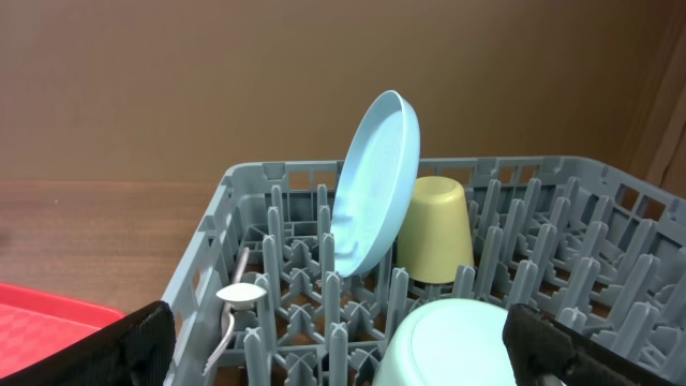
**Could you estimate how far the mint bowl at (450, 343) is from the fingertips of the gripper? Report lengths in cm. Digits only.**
13.4

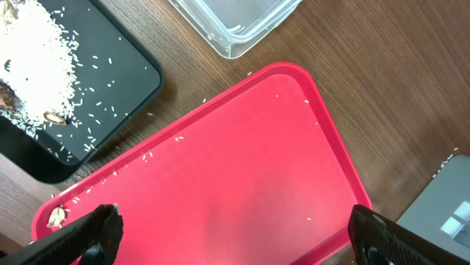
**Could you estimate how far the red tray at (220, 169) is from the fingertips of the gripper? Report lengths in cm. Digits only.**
23.8

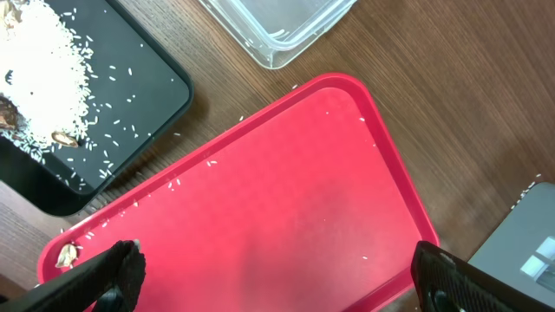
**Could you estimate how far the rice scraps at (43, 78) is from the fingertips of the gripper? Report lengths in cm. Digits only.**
31.2

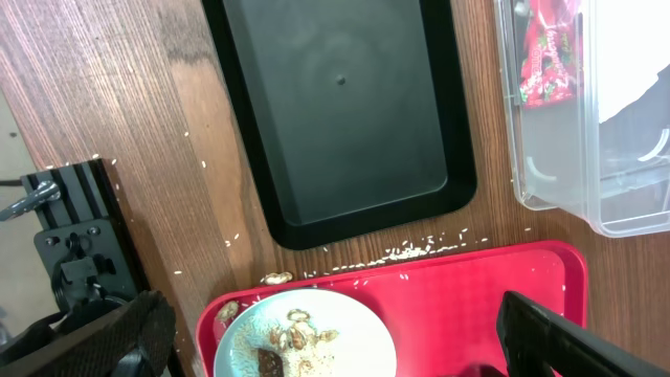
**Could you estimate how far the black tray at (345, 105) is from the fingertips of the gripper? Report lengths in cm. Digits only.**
24.7

